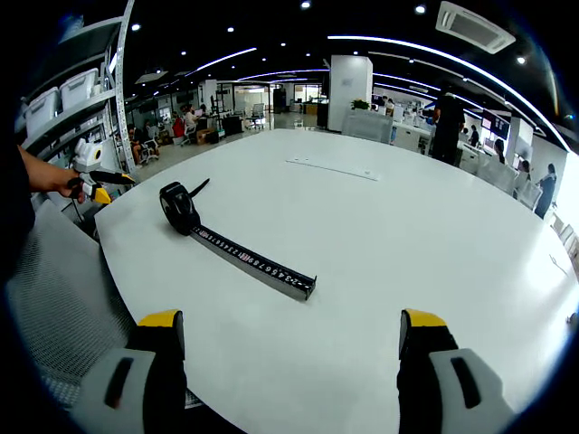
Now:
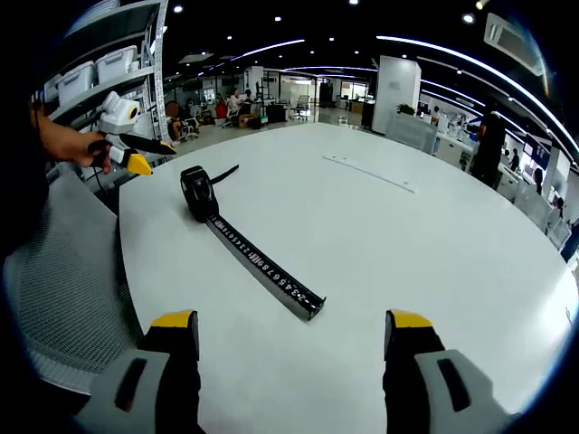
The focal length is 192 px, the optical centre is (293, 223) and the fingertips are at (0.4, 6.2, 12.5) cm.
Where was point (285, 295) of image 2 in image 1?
[280, 282]
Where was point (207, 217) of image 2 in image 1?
[191, 229]
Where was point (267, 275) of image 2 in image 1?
[259, 269]
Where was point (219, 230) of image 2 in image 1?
[205, 238]
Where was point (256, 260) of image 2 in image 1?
[246, 258]
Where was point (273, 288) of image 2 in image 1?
[267, 279]
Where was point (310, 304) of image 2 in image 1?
[303, 285]
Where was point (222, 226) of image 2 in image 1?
[206, 235]
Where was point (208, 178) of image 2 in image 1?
[187, 192]
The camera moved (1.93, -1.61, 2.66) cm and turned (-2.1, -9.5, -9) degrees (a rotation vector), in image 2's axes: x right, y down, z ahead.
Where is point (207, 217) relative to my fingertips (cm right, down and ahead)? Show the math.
In image 1: (191, 229)
Lens distortion: too large to triangulate
Estimated depth ≈ 30.6 cm
Right of the camera ≈ -14.7 cm
Down from the camera ≈ -1.1 cm
From the fingertips = (right, down, depth) - fingertips = (-14.7, -1.1, 30.6) - (0.4, 6.2, 12.5) = (-15.1, -7.3, 18.1) cm
Between the fingers? no
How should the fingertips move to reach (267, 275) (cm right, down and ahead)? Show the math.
In image 1: (259, 269)
Lens distortion: small
Corrected for the turn = (259, 269) rotated by (2.1, 9.5, 9) degrees = (285, 258)
Shift in x = 285 - 267 = 18 px
Pixels from centre = 285 - 293 = -8 px
Depth = (focal length × move right - pixels from centre × move ahead) / shift = (192 × 1.93 - (-8) × 2.66) / 18 = (370.56 - (-21.28)) / 18 = 391.84 / 18 = 21.8 cm
Right of the camera ≈ -3.0 cm
Down from the camera ≈ 6.1 cm
From the fingertips = (right, down, depth) - fingertips = (-3.0, 6.1, 21.8) - (0.4, 6.2, 12.5) = (-3.4, -0.1, 9.3) cm
Between the fingers? no
